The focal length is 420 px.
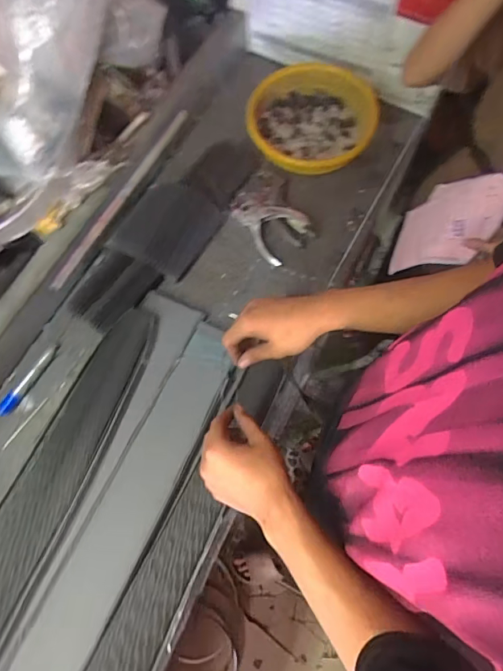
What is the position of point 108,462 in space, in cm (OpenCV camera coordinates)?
(-21.0, 18.6, 62.4)

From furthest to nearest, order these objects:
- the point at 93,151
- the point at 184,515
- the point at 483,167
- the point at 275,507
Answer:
the point at 483,167, the point at 93,151, the point at 184,515, the point at 275,507

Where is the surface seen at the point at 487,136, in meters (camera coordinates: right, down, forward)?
(0.383, -0.323, 0.681)

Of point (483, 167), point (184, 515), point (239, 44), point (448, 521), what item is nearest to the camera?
point (448, 521)

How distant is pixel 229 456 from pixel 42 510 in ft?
0.987

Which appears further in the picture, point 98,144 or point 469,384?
point 98,144

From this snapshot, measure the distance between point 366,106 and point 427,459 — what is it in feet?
2.918

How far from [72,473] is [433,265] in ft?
2.212

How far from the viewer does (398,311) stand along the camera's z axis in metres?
0.498

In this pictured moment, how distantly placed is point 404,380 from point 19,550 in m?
0.532

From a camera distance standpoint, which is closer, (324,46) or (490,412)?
(490,412)

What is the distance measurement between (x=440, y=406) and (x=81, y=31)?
625mm

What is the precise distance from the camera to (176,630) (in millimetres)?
545

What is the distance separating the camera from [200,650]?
49.35 inches

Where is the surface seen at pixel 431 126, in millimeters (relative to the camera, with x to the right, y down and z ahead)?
(348, -404, 814)

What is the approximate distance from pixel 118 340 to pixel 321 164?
463mm

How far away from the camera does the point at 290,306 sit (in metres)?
0.530

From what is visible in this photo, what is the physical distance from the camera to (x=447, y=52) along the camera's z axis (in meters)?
0.567

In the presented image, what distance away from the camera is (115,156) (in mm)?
704

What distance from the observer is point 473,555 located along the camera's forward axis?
0.222 metres

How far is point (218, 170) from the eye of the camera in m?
0.772

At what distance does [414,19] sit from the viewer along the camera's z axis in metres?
0.756

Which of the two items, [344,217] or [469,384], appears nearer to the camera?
[469,384]
